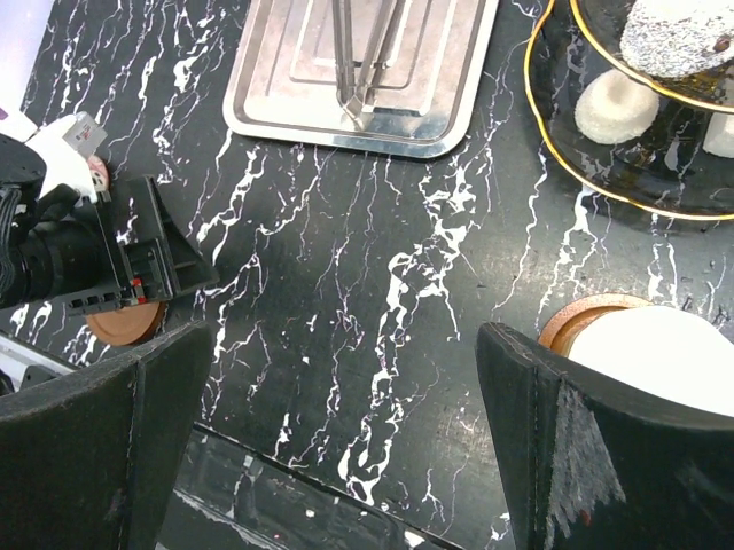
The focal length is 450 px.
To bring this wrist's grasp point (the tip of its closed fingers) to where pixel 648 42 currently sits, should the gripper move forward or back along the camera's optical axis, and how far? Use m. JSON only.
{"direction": "forward", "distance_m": 0.076}

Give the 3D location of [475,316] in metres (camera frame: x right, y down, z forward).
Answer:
(0.088, 0.031, 0.371)

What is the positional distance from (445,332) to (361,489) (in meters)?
0.153

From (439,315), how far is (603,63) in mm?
244

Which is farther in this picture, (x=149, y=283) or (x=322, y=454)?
(x=322, y=454)

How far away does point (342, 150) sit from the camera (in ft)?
1.412

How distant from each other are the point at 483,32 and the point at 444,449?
357mm

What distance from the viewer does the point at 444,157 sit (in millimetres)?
396

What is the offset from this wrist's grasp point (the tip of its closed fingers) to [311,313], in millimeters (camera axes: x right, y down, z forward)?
(-44, 15, 271)

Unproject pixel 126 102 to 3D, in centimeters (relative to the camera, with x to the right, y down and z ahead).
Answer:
(-28.7, -21.1, 53.3)

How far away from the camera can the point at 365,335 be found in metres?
0.400

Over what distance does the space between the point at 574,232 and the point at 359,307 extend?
0.618 feet

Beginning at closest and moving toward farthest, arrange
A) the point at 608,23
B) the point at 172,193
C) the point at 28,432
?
the point at 28,432 < the point at 608,23 < the point at 172,193

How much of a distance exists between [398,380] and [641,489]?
32.7cm

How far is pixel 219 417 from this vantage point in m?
0.439

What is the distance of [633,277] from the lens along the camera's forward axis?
337 mm

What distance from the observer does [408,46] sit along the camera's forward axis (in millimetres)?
420

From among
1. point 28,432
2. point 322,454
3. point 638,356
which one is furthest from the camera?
point 322,454

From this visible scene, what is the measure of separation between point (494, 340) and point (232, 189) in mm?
397

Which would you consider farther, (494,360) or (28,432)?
(494,360)

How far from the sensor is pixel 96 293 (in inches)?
14.12

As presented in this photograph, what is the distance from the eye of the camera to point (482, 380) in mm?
143

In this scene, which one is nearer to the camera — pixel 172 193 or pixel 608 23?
pixel 608 23

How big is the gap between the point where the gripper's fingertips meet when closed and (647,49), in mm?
216

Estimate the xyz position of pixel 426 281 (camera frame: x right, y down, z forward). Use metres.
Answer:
(0.050, 0.002, 0.389)

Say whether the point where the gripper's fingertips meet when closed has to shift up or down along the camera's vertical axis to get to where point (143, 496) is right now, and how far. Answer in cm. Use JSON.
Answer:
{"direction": "down", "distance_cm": 3.2}

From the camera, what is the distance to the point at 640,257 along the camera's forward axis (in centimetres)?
33.7
